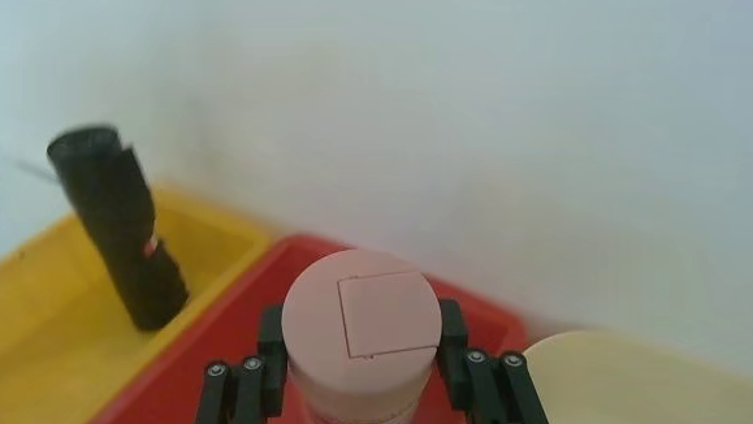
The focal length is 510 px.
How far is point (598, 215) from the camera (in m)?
0.258
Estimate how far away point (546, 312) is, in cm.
31.4
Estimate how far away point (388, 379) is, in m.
0.149
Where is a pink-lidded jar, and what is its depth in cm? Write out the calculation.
Pixel: (360, 312)
Edges: (284, 343), (440, 333)
Size in the image = sqrt((440 - 284)^2 + (343 - 333)^2) = 156 px
Actual size: about 4.7 cm
Distance = focal length * actual size / size in the image = 510 * 4.7 / 156 = 15.4 cm
